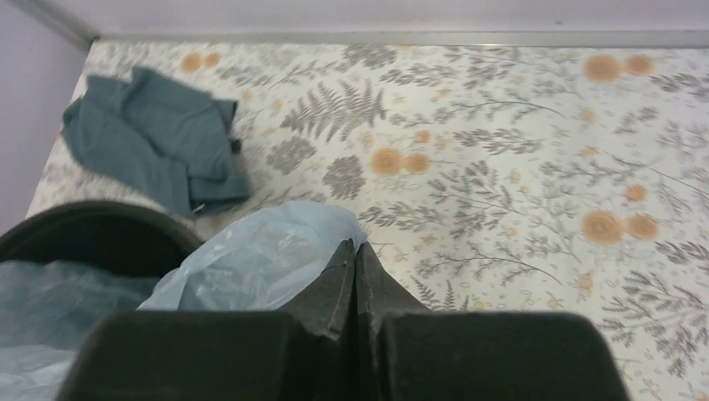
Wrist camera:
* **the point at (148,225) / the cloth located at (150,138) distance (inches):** 15.1
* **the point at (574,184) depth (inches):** 16.5
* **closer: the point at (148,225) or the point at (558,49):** point at (148,225)
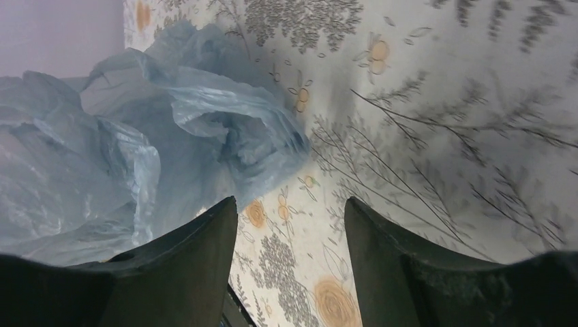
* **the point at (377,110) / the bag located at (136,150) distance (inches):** 4.9
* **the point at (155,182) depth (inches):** 6.0
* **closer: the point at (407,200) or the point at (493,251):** point at (493,251)
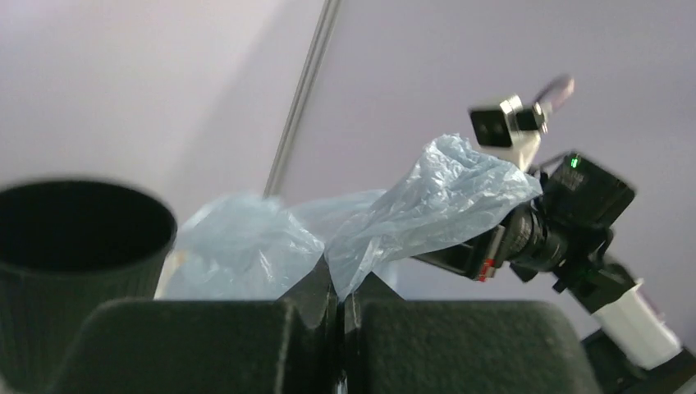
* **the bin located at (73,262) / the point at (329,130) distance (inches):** 24.7
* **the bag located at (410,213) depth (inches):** 4.8
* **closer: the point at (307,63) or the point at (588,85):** point at (588,85)
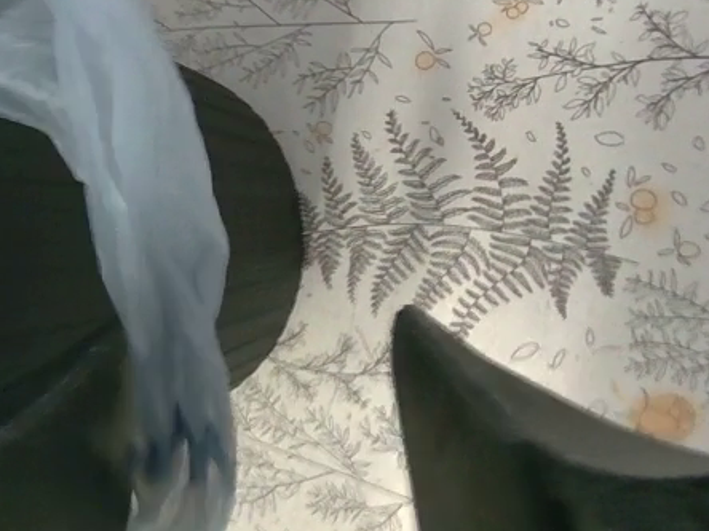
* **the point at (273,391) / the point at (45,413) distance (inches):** 10.4
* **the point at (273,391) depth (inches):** 13.6
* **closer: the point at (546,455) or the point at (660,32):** point at (546,455)
